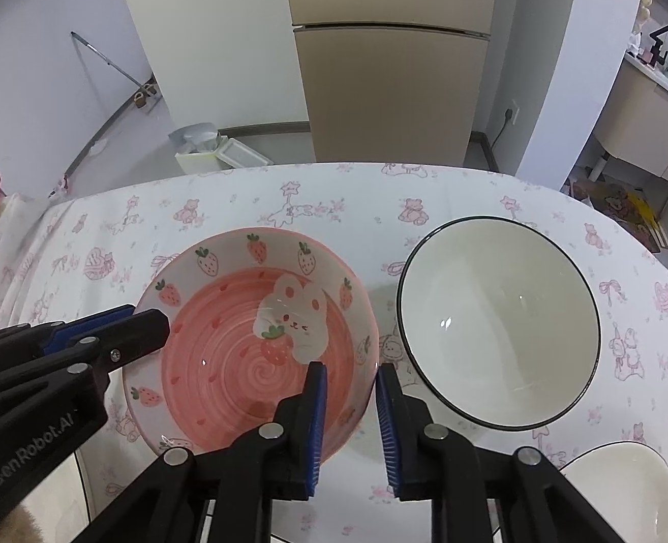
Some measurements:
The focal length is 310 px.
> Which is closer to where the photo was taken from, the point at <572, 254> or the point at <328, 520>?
the point at <328, 520>
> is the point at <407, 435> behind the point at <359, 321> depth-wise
no
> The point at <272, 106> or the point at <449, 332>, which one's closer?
the point at <449, 332>
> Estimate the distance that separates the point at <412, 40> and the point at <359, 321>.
82.7 centimetres
